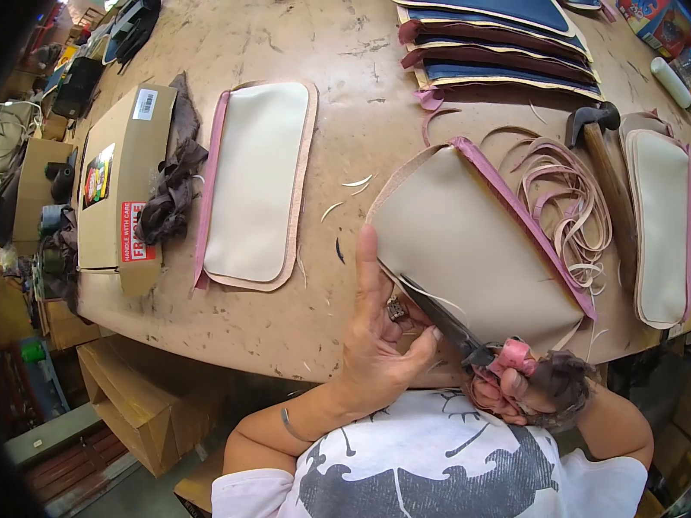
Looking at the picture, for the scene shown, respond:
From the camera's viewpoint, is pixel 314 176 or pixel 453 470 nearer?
pixel 453 470

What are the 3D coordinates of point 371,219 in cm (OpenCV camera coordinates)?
(1.7, -2.6, 17.2)

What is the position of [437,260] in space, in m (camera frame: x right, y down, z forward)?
(0.064, 0.001, 0.176)

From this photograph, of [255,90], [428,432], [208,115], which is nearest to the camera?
[428,432]

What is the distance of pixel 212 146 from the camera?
250mm

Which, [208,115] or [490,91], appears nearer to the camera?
[490,91]

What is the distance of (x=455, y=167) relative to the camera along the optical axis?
0.17 meters

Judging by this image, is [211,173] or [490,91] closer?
[490,91]

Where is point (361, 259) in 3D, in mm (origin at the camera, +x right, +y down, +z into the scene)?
(10, 0, 162)

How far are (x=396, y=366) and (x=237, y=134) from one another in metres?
0.27

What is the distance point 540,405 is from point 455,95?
10.88 inches

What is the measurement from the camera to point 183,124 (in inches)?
10.80

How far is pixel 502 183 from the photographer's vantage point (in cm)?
17.3

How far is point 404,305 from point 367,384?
65 millimetres

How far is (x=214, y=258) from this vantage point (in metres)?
0.26

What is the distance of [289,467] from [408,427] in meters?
0.13

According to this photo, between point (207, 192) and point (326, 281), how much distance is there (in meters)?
0.16

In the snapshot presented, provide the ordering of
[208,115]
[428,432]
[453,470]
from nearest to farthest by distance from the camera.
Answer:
[453,470] → [428,432] → [208,115]

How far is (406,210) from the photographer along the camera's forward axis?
0.575 feet

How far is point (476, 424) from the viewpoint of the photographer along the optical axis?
0.570ft

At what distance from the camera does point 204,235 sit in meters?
0.26

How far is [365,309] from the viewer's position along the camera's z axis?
164 millimetres

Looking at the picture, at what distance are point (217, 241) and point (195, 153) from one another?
11.3 cm
